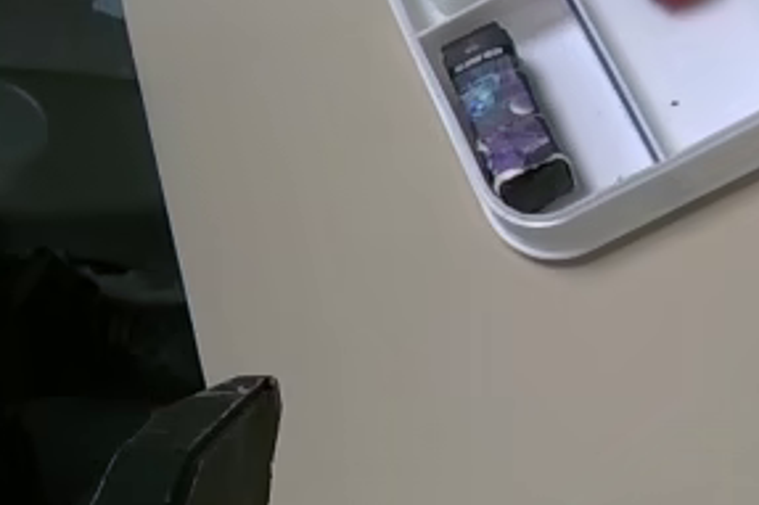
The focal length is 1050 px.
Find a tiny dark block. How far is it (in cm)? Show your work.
Location: (506, 120)
Edge pixels: (469, 140), (538, 106)
Apparent size = √((538 − 469)² + (140 − 106)²) = 77 px
Physical size ≈ 1.7 cm
Distance from the camera = focal length × physical size / apparent size = 1050 × 1.7 / 77 = 23.2 cm
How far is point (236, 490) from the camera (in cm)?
10.8
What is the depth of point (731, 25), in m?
0.23
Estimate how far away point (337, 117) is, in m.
0.26
